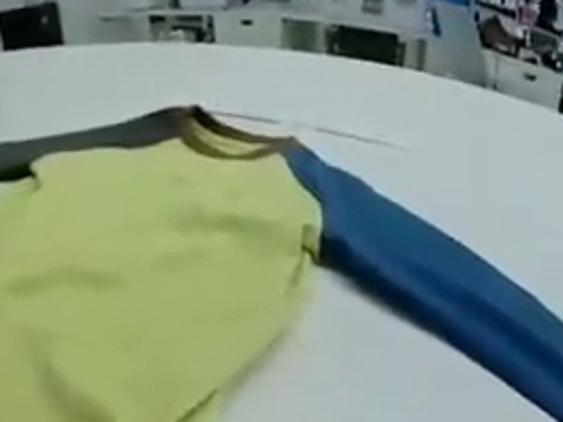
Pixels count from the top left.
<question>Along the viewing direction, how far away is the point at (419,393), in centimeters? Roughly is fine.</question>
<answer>23 centimeters.</answer>
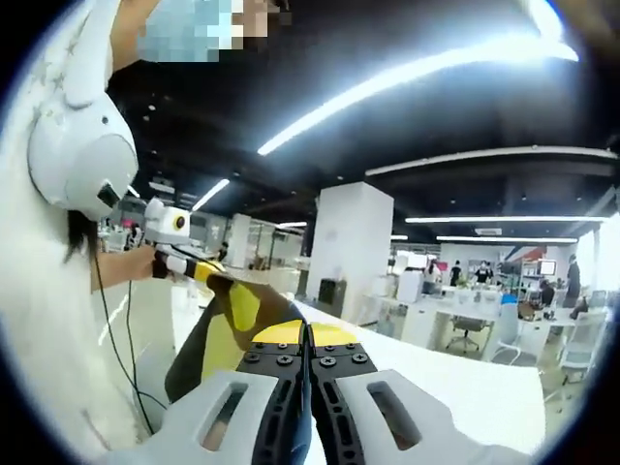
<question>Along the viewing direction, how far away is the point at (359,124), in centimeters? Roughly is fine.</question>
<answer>225 centimeters.</answer>
